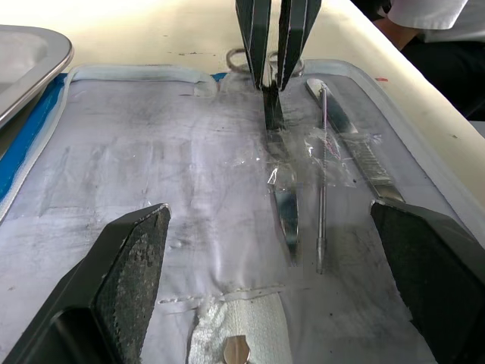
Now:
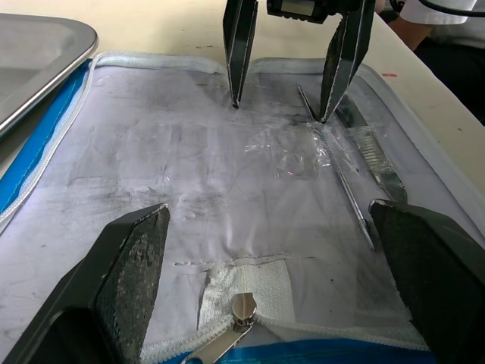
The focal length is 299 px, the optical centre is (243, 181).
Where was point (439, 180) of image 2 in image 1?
[439, 192]
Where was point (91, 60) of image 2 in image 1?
[66, 74]
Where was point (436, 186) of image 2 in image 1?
[436, 199]
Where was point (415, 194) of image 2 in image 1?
hidden
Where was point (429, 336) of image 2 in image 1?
on the gripper
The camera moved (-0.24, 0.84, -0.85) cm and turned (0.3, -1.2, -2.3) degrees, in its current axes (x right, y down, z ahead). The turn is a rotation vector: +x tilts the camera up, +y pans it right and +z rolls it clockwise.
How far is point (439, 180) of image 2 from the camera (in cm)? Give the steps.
Same point in image 1: (439, 192)
Lens distortion: small
Without the rotation = (439, 192) rotated by (-0.3, 1.2, 2.3) degrees = (447, 202)
Parallax in y = 202 − 180 = 22 px
Pixels from centre = 202 − 181 = 21 px
Depth = (focal length × move down − pixels from centre × move ahead) ÷ parallax = (299 × 0.84 − 21 × (-0.85)) ÷ 22 = (251.16 − (-17.85)) ÷ 22 = 269.01 ÷ 22 = 12.2 cm
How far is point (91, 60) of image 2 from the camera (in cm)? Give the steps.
Same point in image 1: (66, 74)
Lens distortion: small
Without the rotation = (66, 74) rotated by (-0.3, 1.2, 2.3) degrees = (79, 70)
Parallax in x = 79 − 91 = -12 px
Pixels from centre = 79 − 243 = -164 px
Depth = (focal length × move right − pixels from centre × move ahead) ÷ parallax = (299 × (-0.24) − (-164) × (-0.85)) ÷ (-12) = (-71.76 − 139.4) ÷ (-12) = -211.16 ÷ (-12) = 17.6 cm
